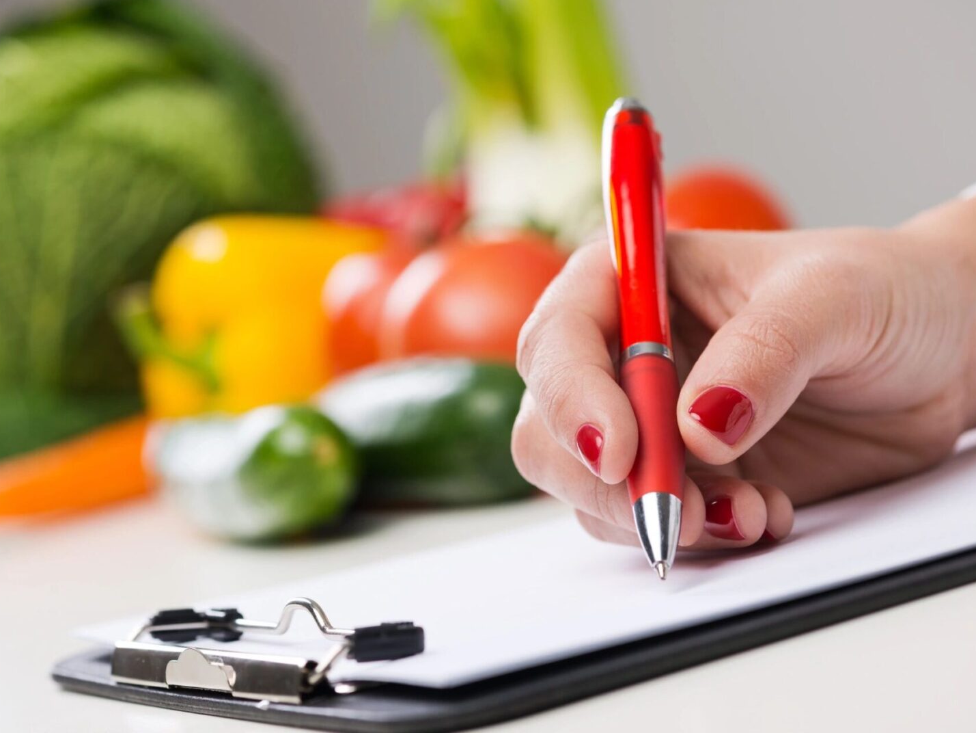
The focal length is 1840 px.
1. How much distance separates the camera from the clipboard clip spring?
roughly 45.1 cm
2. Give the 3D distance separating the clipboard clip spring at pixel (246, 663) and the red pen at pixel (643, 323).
roughly 13.5 cm
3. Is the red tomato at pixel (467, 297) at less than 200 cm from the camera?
yes
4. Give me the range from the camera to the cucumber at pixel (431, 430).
roughly 72.9 cm
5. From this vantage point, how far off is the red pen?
roughly 48.4 cm
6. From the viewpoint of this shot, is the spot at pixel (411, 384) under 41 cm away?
no
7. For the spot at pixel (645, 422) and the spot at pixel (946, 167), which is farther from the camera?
the spot at pixel (946, 167)
